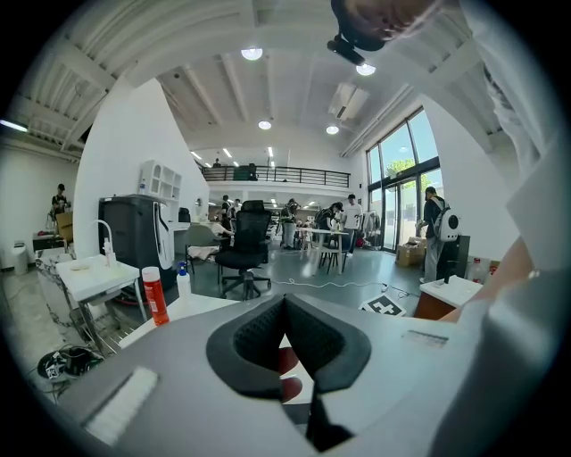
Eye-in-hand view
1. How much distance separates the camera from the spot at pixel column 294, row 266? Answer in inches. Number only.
99.7
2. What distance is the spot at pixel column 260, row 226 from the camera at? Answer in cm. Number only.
171.0
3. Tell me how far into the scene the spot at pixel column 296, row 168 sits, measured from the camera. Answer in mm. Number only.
5936
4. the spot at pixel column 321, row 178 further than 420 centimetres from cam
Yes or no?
Yes
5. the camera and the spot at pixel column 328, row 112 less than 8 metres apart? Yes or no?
Yes
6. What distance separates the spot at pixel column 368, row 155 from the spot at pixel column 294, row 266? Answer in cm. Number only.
586.3
